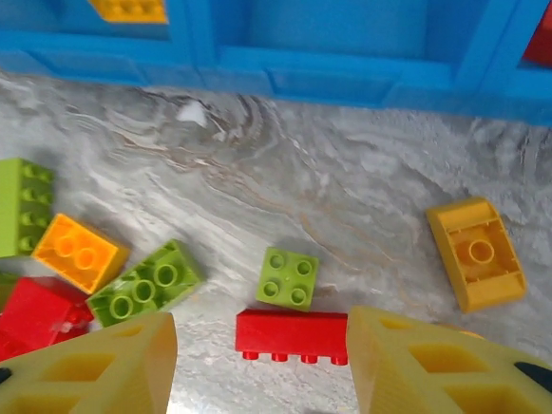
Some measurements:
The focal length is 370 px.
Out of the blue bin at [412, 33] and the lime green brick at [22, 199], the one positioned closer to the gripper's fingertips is the lime green brick.
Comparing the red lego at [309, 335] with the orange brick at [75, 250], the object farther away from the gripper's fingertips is the orange brick.
